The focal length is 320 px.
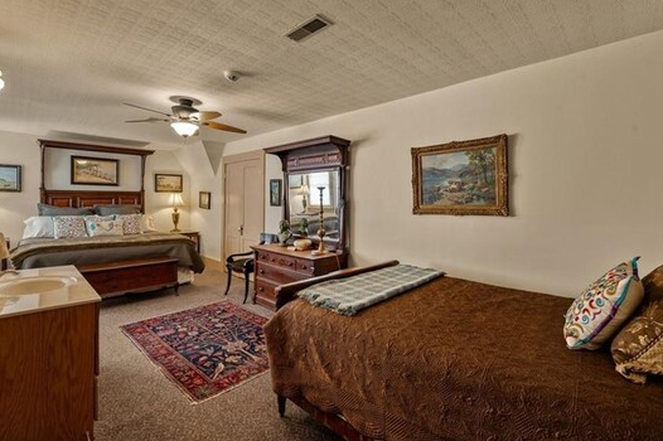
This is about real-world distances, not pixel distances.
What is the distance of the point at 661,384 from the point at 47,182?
24.7ft

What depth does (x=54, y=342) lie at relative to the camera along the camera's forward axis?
1.71 m

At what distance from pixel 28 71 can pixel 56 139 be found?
3.59 metres

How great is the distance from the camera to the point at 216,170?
6311 millimetres

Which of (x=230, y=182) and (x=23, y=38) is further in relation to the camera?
(x=230, y=182)

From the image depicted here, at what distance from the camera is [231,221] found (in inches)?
235

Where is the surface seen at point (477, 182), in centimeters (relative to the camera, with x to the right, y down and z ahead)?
(130, -35, 280)

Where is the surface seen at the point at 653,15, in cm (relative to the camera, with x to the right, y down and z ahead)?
(190, -121, 177)

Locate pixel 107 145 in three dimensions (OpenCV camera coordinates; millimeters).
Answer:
(-4137, -1414, 6010)

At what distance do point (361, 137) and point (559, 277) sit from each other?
2.36 meters

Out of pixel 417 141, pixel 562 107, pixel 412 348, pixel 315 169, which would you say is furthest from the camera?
pixel 315 169

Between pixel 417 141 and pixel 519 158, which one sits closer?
pixel 519 158

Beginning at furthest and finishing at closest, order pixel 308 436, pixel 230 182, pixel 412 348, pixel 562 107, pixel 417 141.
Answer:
pixel 230 182 → pixel 417 141 → pixel 562 107 → pixel 308 436 → pixel 412 348

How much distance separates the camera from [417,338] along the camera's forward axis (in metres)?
1.57

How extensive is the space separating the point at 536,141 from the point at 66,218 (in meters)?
6.21

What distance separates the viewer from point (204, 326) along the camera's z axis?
349 cm

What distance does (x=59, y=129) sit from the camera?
16.5 feet

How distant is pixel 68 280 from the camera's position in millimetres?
2185

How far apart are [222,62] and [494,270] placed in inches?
111

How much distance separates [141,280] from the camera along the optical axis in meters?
4.47

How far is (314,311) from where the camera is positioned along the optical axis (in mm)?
1944

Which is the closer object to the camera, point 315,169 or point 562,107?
point 562,107

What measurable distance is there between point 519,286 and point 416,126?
1.75m
